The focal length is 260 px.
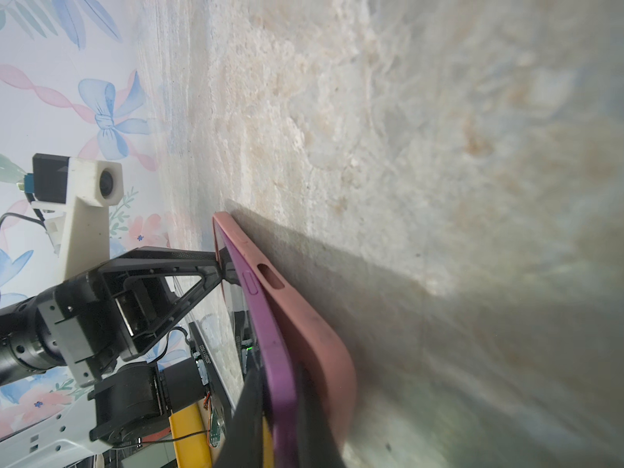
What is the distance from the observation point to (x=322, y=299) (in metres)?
0.114

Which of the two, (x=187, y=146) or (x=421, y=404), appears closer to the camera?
(x=421, y=404)

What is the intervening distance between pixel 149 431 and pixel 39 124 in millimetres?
527

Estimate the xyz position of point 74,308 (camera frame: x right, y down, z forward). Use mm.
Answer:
(-151, 44, 148)

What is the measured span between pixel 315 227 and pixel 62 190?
181mm

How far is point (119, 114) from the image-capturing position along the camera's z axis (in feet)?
1.598

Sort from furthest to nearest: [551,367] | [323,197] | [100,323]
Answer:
[100,323] → [323,197] → [551,367]

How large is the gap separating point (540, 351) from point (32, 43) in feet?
2.319

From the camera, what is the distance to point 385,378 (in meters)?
0.093

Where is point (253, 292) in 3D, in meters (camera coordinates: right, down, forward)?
(-0.025, 0.023, 0.107)

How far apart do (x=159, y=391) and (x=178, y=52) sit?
398 millimetres

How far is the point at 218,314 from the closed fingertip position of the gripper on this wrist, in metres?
0.216

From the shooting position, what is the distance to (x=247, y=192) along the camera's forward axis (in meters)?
0.155

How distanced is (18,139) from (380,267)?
65.2 cm

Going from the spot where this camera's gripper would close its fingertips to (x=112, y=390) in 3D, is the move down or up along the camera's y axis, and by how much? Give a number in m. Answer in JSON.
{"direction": "down", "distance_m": 0.145}

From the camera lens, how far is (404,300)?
8.0 centimetres

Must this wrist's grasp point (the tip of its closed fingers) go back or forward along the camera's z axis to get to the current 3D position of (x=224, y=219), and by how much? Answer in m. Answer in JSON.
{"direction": "forward", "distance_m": 0.081}

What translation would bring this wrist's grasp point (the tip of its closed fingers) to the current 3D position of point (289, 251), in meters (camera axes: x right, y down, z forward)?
(0.001, -0.043, 0.035)

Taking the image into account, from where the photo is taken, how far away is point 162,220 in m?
0.575

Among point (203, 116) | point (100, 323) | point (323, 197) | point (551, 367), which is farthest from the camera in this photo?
point (203, 116)

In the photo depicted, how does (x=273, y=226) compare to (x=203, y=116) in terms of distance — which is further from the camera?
(x=203, y=116)

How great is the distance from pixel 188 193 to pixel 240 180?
0.556 ft

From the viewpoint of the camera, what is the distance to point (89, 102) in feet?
1.492

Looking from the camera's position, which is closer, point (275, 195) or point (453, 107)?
point (453, 107)

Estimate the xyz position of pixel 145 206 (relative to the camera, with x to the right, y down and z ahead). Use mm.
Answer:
(-378, -59, 549)

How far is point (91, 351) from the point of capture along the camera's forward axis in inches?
5.84

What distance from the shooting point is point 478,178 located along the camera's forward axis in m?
0.059
